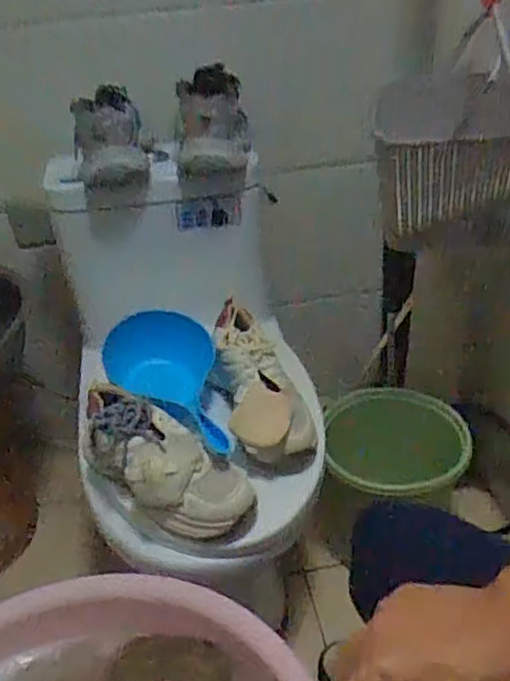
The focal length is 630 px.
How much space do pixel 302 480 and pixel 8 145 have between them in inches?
29.92

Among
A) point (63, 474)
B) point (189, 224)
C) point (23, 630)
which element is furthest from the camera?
point (63, 474)

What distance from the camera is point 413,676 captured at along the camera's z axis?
35.7 centimetres

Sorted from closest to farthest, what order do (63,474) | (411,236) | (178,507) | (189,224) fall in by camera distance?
1. (178,507)
2. (411,236)
3. (189,224)
4. (63,474)

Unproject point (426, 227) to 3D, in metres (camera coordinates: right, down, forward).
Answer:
(0.253, -0.166, 0.942)

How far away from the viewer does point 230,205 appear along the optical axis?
1.14 metres

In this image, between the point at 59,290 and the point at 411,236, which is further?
the point at 59,290

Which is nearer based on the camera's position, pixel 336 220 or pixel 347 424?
pixel 347 424

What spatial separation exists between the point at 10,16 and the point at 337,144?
1.823ft

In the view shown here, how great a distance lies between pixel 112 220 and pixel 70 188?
8.8 centimetres

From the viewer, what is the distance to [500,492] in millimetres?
1169

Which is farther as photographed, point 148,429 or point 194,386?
point 194,386

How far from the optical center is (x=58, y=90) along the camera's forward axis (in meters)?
1.04

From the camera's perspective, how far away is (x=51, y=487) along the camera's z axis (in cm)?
127.7

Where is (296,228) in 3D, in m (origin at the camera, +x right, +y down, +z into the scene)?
(0.087, -0.235, 1.348)

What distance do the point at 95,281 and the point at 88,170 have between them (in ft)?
0.73

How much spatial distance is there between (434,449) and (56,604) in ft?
2.74

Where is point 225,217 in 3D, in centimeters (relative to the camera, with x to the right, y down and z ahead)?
(-5.4, -22.0, 115.7)

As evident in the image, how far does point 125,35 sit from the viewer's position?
3.260ft

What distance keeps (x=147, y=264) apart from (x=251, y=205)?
0.23 m

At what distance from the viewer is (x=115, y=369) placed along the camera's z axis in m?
0.99

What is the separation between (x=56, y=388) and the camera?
125.4cm

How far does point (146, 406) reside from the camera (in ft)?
2.68
